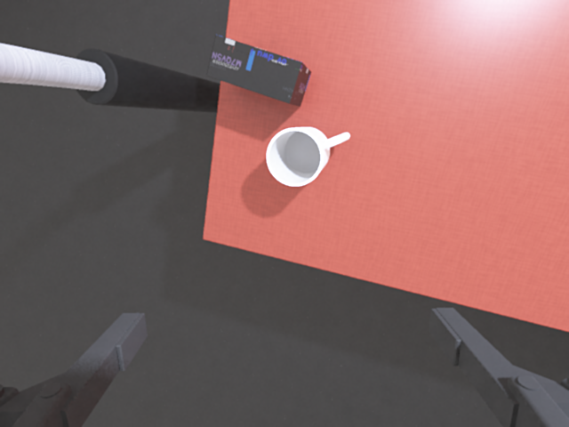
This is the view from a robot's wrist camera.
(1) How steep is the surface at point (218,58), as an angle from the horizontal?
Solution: about 0 degrees
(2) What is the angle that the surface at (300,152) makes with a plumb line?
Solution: about 90 degrees
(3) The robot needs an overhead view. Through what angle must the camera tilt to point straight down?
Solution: about 19 degrees
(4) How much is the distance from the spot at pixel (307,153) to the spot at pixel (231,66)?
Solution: about 17.5 cm
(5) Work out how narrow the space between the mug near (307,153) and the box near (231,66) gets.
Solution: about 3.2 cm
